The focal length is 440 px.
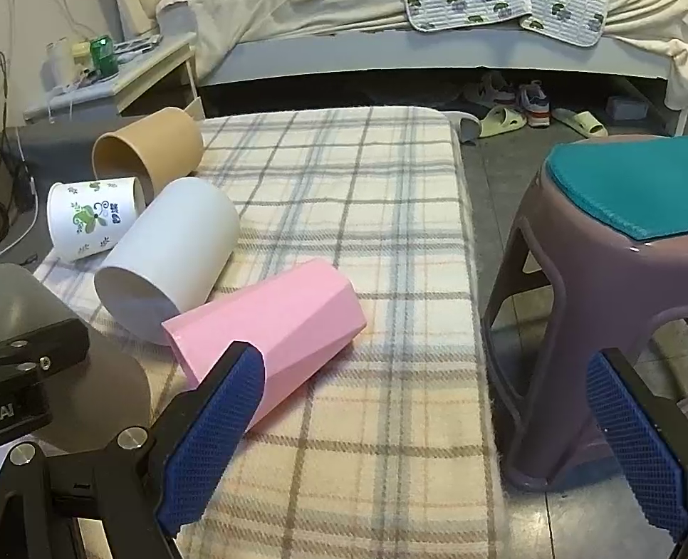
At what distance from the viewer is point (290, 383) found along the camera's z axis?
221mm

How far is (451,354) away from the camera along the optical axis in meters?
0.243

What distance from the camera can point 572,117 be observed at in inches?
54.58

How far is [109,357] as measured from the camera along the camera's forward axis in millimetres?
191

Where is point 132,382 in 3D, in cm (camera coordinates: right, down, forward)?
(-11.1, 5.5, 20.5)

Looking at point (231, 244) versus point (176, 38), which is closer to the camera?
point (231, 244)

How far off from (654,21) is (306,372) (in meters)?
1.545

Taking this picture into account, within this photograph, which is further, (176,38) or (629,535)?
(176,38)

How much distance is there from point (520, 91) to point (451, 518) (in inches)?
63.11

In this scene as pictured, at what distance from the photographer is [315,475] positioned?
20.4 cm

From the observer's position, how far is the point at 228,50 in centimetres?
131.7

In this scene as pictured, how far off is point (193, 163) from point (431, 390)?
32.0cm

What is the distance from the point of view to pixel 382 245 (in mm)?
319

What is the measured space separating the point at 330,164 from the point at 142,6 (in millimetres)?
1416

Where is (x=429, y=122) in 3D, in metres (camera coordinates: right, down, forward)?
(0.091, -0.170, 0.450)

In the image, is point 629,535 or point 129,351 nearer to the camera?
point 129,351

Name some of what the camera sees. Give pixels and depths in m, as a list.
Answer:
- pink faceted cup [278, 319]: 0.211 m
- bed [379, 53]: 1.258 m
- teal cushion [661, 188]: 0.387 m
- brown paper cup [149, 152]: 0.348 m
- floral paper cup [92, 219]: 0.321 m
- white cup [171, 248]: 0.252 m

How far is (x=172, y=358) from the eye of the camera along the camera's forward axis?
0.882 feet
